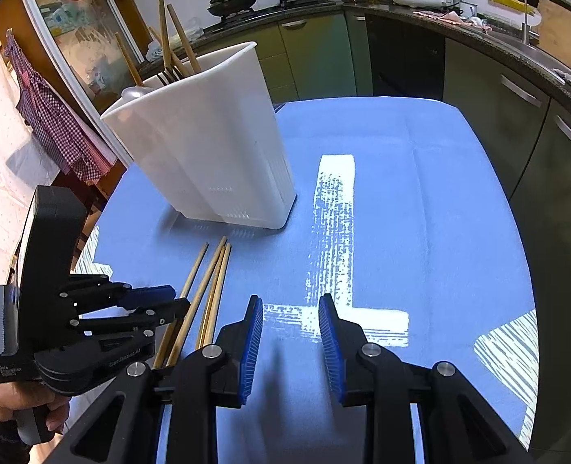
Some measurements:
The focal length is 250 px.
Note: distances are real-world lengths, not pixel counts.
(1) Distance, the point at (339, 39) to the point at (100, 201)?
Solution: 1764 mm
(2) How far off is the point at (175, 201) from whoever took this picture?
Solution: 250 mm
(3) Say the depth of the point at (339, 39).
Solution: 1162 mm
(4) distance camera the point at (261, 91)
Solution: 152 mm
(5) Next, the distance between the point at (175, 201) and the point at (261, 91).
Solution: 153 mm
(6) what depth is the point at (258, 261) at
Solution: 224 mm
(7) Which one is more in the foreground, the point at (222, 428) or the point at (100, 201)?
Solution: the point at (222, 428)
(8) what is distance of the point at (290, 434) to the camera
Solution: 134 mm
